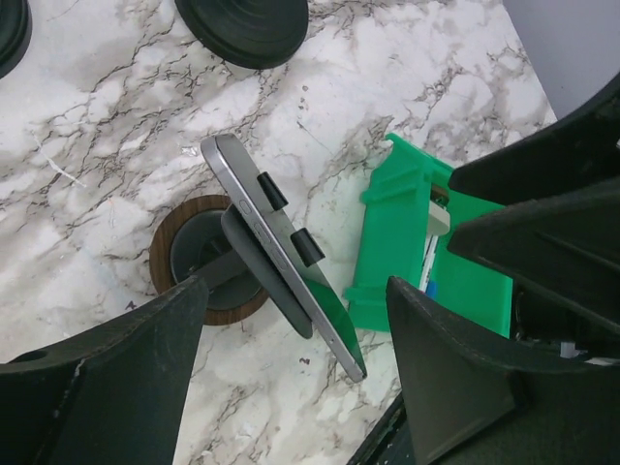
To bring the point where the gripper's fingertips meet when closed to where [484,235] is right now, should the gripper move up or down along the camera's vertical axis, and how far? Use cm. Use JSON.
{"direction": "up", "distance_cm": 1.9}

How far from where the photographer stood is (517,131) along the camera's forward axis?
1.629 feet

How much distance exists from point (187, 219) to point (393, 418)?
0.833 feet

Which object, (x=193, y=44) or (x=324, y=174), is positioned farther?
(x=324, y=174)

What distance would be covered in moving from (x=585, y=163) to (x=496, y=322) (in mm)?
152

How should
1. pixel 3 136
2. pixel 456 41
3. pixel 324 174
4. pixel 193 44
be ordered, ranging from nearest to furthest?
pixel 3 136 → pixel 193 44 → pixel 324 174 → pixel 456 41

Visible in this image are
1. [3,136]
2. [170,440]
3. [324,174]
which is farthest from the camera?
[324,174]

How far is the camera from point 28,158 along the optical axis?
22.6 cm

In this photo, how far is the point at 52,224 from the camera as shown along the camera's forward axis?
22.9cm

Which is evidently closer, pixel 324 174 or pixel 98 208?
pixel 98 208

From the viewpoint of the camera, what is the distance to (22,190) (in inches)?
8.78

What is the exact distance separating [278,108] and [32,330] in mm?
232

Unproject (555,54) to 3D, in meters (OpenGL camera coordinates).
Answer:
(0.345, 0.260, -0.534)

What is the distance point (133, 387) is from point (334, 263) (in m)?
0.247

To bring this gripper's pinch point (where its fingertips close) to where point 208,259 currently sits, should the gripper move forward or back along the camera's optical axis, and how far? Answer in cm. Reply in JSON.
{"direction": "forward", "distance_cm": 11.2}

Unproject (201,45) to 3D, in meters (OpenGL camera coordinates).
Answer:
(-0.085, 0.147, -0.289)

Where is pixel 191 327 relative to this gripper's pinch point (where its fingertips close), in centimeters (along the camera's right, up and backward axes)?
(-3.5, -1.2, 1.9)

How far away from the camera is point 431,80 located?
0.420 metres

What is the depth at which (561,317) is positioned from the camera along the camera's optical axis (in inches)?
15.36

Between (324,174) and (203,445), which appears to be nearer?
(203,445)

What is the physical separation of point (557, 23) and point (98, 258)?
62.4 centimetres

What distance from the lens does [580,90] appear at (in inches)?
21.20

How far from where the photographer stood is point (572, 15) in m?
0.498

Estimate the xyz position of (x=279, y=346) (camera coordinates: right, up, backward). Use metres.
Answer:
(-0.026, -0.085, -0.295)

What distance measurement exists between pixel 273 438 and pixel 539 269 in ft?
0.733

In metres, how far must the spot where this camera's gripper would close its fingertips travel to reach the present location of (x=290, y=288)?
0.033

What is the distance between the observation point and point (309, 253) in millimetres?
234
